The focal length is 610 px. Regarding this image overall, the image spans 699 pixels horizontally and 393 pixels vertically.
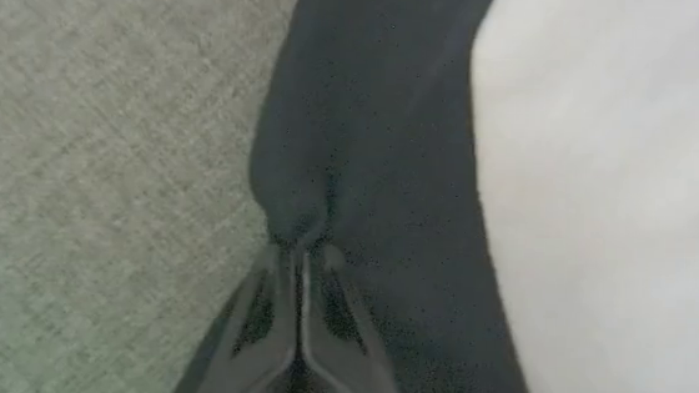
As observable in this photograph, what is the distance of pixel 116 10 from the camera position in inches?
4.54

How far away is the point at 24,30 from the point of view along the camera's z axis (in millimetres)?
112

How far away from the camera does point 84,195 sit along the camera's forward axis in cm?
10.6

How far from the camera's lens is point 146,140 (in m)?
0.110

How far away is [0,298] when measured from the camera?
0.331ft

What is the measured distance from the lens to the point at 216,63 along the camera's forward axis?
115 mm

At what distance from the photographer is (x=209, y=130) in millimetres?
112

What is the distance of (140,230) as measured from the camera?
10.6 cm

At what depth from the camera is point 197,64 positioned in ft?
0.375
